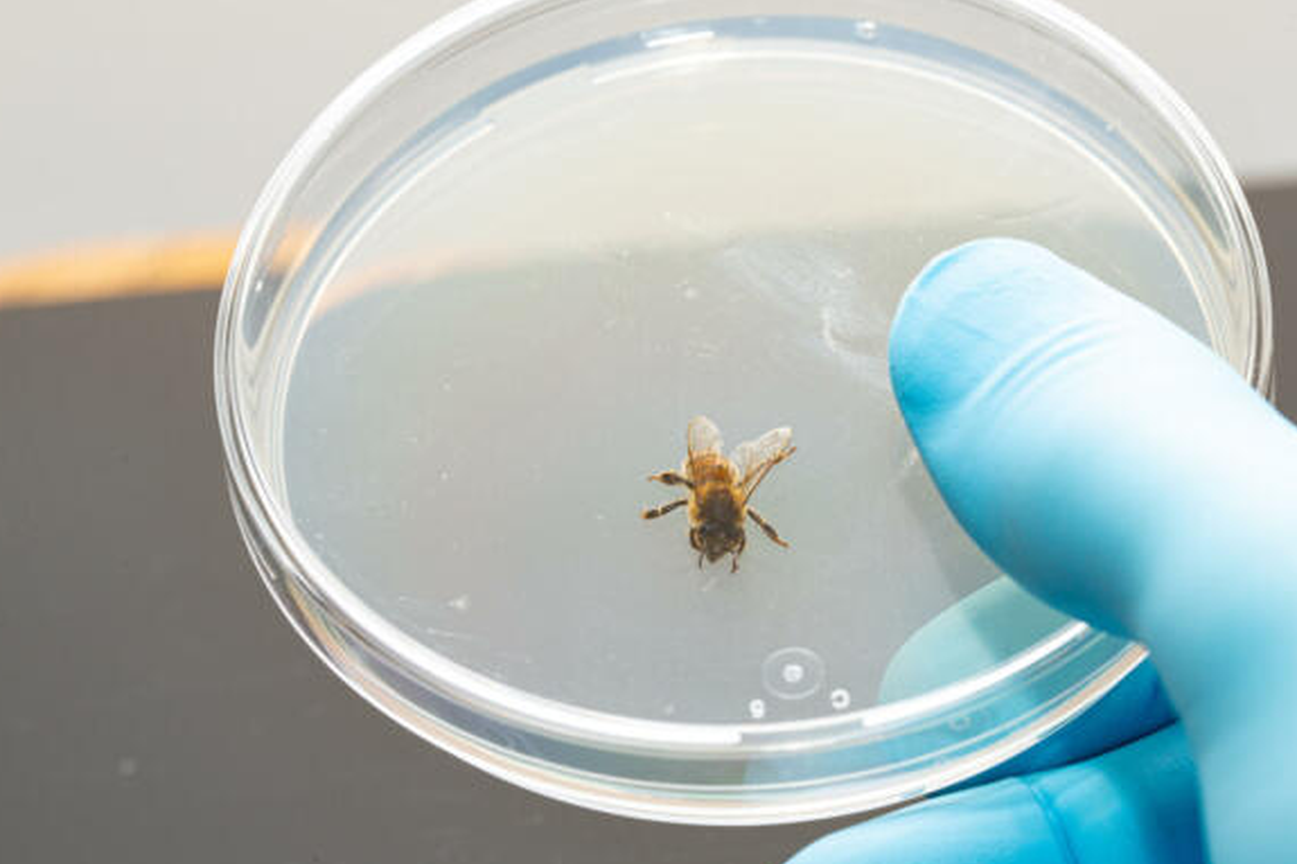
| the honey bee z-depth | 8.0in |
| camera proximity the spot at pixel (210, 499) vs the spot at pixel (607, 756) | the spot at pixel (607, 756) |
| the honey bee @ (722, 488) to the spot at pixel (607, 756) dist | 1.1in |
| the spot at pixel (950, 454) camera range | 7.2in |
| the spot at pixel (1239, 668) to the spot at pixel (210, 499) dist | 4.9in |
| the spot at pixel (1239, 668) z-depth | 6.5in |
